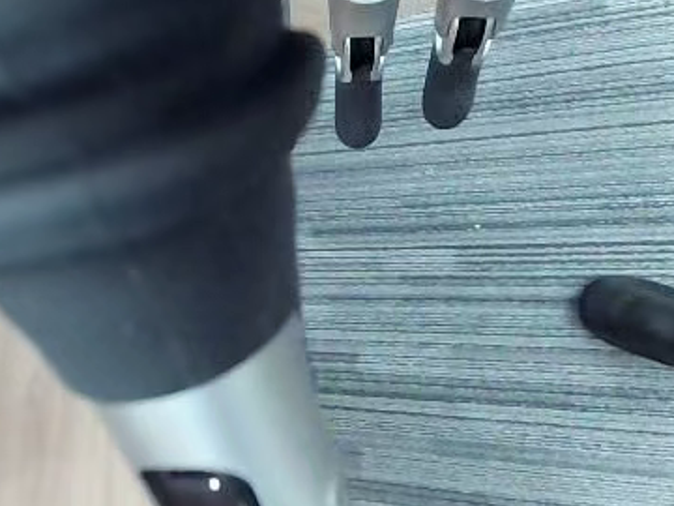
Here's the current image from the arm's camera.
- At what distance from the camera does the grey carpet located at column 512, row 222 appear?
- approximately 23.9 inches
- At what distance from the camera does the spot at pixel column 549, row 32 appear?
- approximately 24.4 inches
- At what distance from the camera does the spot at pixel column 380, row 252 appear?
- approximately 25.3 inches
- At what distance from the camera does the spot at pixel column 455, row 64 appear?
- approximately 7.3 inches
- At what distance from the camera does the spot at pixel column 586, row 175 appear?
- approximately 23.3 inches
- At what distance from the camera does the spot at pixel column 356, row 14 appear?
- approximately 5.7 inches
